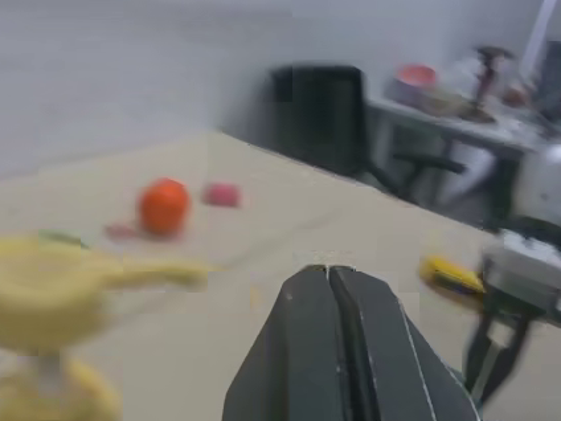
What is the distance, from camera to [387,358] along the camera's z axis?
0.07 m

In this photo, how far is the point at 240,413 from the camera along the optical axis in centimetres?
6.4

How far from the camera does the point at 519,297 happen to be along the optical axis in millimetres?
319

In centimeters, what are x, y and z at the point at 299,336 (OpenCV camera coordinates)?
(0.3, 1.7, 6.9)

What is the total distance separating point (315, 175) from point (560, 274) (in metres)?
0.60

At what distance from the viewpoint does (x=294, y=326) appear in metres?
0.07

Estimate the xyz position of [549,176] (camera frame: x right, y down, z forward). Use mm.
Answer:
(171, -21, 328)

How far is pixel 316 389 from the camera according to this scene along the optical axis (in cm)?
6.0

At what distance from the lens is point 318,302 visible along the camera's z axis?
7.6 centimetres

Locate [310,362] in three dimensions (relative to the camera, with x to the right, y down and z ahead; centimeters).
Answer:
(0.4, 1.9, 6.4)

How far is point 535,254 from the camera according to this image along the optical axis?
1.026 feet

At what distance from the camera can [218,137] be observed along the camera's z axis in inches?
39.61

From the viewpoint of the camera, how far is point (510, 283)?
1.049 ft
